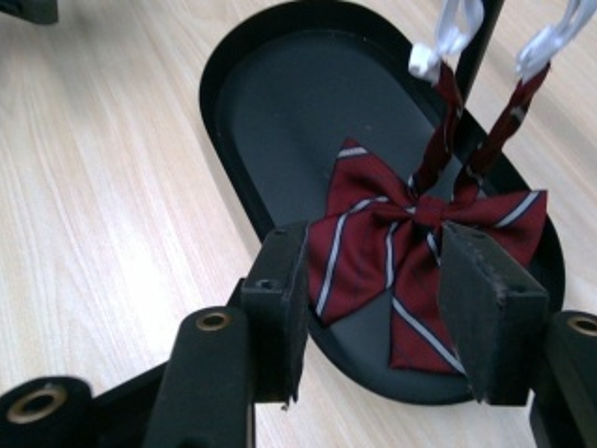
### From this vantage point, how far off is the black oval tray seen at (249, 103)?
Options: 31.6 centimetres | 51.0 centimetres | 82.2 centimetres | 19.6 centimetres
31.6 centimetres

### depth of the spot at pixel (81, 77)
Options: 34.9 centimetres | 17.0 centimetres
34.9 centimetres

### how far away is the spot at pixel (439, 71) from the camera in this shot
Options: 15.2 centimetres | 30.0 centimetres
15.2 centimetres

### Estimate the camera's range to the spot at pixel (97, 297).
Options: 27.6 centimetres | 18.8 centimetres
27.6 centimetres

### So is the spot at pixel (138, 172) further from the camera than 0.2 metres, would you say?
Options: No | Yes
Yes

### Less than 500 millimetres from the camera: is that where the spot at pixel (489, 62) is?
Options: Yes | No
Yes

